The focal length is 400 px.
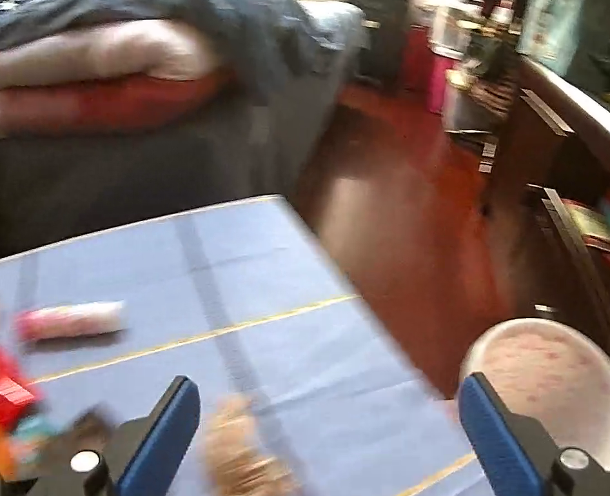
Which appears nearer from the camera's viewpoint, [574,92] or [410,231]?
[574,92]

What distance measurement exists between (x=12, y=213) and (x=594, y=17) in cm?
135.8

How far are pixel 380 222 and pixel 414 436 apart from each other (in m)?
1.152

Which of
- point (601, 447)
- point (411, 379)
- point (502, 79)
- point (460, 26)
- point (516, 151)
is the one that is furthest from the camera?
point (460, 26)

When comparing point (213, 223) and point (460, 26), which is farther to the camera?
point (460, 26)

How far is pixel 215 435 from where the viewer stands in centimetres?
19.3

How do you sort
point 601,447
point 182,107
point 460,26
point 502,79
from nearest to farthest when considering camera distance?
point 601,447
point 182,107
point 502,79
point 460,26

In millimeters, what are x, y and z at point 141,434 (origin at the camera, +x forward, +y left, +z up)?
(80, 39, -43)

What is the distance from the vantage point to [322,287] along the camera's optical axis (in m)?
0.329

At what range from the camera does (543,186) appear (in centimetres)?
89.2

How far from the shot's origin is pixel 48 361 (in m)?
0.243

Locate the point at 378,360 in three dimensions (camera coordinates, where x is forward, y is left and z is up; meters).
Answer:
(0.273, -0.053, -0.081)

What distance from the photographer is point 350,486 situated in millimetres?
200

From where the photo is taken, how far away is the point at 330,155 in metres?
1.687

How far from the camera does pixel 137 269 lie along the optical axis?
1.078ft

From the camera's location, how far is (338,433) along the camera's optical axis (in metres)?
0.227

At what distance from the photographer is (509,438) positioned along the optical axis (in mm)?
74

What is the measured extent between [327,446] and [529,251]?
3.046ft

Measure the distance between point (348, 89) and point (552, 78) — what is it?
1.731 metres

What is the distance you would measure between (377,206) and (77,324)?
4.131 feet

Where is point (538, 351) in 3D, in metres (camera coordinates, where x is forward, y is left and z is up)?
(0.441, -0.304, -0.133)

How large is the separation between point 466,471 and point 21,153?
783 mm

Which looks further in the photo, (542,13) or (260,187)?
(542,13)
